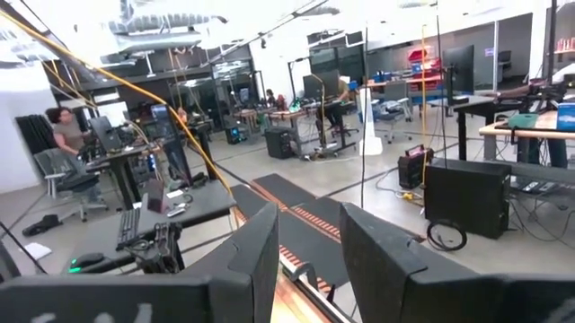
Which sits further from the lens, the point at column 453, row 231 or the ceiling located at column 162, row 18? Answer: the ceiling located at column 162, row 18
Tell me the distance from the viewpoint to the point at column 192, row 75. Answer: approx. 590 centimetres
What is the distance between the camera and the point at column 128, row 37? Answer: approx. 490 centimetres
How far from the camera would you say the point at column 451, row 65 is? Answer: approx. 282 centimetres
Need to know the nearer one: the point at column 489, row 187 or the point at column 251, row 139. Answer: the point at column 489, row 187
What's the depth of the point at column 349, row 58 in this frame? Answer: approx. 580 centimetres
